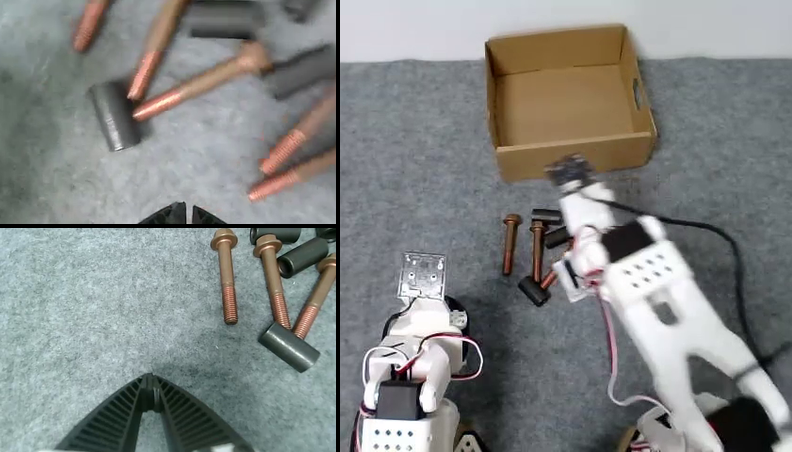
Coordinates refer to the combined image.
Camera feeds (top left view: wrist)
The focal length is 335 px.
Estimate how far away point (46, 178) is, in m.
0.192
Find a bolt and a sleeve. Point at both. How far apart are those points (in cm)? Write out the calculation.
Bolt: at (197, 85), depth ≈ 17.3 cm
Sleeve: at (114, 116), depth ≈ 17.1 cm
Offset across the image ≈ 4.6 cm
Depth offset = 17.3 − 17.1 = 0.2 cm
Total distance = √(offset across the image² + depth offset²) = √(4.6² + 0.2²) = 4.6 cm
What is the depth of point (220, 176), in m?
0.193
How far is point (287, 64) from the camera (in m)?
0.168
